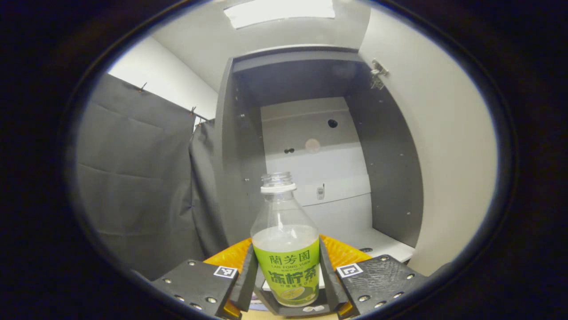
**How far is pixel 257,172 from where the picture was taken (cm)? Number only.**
39.7

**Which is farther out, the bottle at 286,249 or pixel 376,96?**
pixel 376,96

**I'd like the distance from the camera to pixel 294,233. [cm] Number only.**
10.0

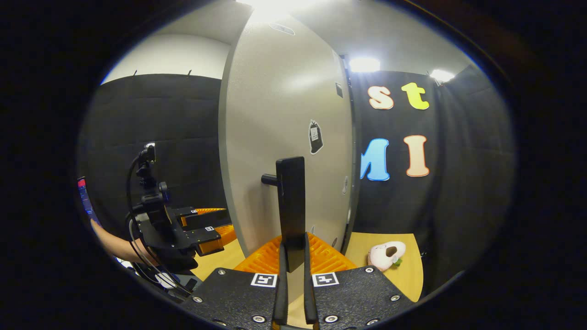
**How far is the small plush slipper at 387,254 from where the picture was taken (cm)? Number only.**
41.7

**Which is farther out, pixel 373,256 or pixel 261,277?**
pixel 373,256

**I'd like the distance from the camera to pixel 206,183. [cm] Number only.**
109.4

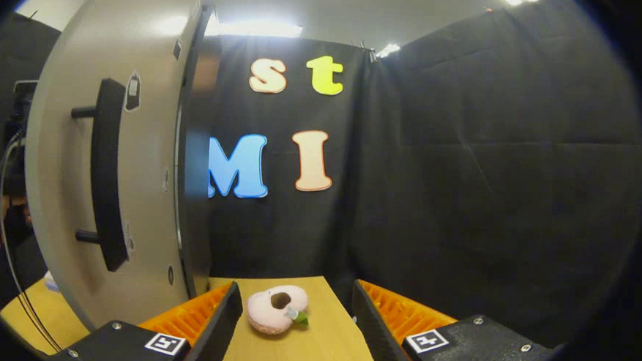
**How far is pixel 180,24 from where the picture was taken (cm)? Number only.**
25.7

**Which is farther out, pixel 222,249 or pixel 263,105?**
pixel 263,105

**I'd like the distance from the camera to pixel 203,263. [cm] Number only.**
55.2

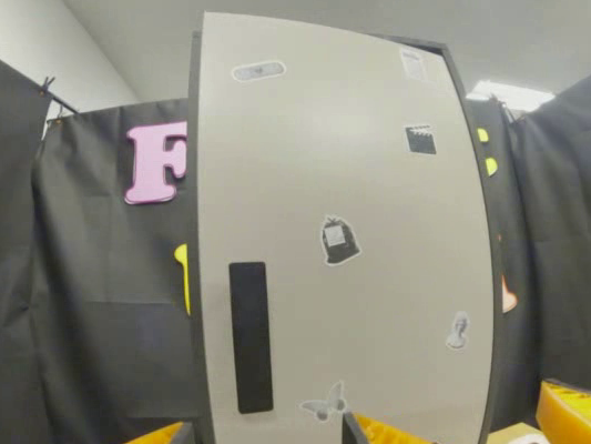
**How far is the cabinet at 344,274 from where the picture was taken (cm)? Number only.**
38.4

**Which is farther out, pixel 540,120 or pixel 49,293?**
pixel 540,120

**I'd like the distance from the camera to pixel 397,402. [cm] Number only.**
36.8

